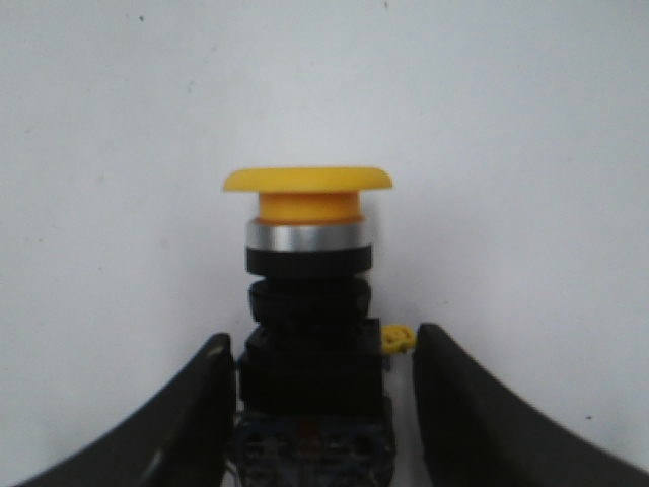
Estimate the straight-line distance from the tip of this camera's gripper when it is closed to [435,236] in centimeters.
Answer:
5.0

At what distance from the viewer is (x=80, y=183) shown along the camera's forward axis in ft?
0.47

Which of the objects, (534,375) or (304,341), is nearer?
(304,341)

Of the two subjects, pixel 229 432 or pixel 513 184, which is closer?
pixel 229 432

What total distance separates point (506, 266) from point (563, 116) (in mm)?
45

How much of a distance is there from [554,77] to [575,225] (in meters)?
0.04

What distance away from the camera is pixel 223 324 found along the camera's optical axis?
0.14 meters

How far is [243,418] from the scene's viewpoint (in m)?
0.08

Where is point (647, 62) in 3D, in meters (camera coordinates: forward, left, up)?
(0.141, -0.092, 0.048)

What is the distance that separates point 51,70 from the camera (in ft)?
0.47

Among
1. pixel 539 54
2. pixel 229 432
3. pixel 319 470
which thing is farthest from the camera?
pixel 539 54

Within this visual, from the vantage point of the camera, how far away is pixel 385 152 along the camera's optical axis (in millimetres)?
142

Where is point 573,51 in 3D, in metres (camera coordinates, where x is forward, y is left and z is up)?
(0.142, -0.071, 0.051)

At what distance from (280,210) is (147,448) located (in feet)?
0.17

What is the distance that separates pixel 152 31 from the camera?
142 mm

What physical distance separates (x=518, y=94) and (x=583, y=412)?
9.2cm

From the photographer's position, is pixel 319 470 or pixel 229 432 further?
pixel 319 470

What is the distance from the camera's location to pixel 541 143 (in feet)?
0.47

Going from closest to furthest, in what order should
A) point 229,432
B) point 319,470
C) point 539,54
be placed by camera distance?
point 229,432 → point 319,470 → point 539,54

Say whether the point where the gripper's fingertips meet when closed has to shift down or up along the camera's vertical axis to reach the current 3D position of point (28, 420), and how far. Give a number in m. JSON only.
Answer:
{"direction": "down", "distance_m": 0.022}

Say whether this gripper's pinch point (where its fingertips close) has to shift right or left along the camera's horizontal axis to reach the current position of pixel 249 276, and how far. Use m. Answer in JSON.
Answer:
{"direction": "left", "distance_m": 0.023}

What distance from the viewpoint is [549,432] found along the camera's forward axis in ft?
0.23

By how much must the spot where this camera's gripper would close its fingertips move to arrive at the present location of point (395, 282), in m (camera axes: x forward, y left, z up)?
(0.026, -0.018, 0.017)

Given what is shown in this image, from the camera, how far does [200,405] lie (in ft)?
0.28

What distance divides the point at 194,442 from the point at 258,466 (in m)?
0.02

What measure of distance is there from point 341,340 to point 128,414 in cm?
7.4

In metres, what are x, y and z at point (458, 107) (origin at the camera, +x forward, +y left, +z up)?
(0.142, -0.039, 0.035)
